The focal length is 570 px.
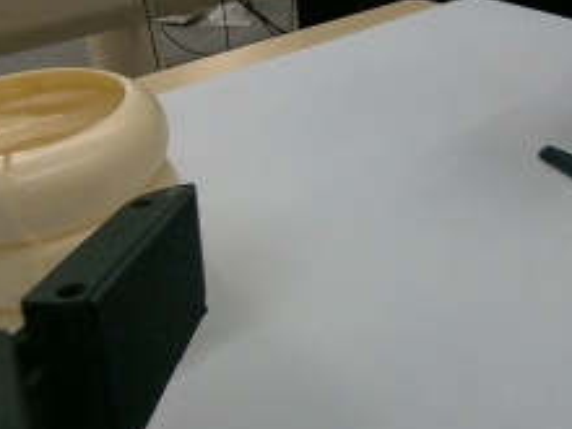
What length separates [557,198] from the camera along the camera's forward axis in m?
0.32

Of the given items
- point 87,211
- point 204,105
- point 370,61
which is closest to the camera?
point 87,211

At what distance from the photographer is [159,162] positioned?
252mm

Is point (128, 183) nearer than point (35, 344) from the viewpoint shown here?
No

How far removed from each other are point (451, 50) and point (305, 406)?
389 millimetres

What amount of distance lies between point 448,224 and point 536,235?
1.94 inches

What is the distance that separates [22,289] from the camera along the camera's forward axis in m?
0.23

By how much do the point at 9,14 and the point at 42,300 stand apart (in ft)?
5.32

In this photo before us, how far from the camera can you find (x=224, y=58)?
0.57 meters

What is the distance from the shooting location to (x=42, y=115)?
28.6 centimetres

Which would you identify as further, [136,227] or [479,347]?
[479,347]

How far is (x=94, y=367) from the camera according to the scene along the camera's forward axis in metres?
0.07

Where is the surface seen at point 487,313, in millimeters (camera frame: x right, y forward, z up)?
(96, 263, -47)

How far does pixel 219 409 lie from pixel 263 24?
165.4 cm

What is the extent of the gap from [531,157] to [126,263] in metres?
0.34

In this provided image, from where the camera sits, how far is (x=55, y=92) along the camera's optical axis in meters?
0.28

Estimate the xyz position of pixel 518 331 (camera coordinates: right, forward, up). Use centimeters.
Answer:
(10.7, 25.1, -5.4)

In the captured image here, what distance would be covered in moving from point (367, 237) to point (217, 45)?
1740 mm

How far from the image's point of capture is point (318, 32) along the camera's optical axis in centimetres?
60.8

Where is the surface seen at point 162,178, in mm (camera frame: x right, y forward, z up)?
(-54, 261, 17)

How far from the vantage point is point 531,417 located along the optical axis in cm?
21.9

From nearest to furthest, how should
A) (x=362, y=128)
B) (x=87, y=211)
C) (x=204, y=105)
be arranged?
(x=87, y=211) → (x=362, y=128) → (x=204, y=105)
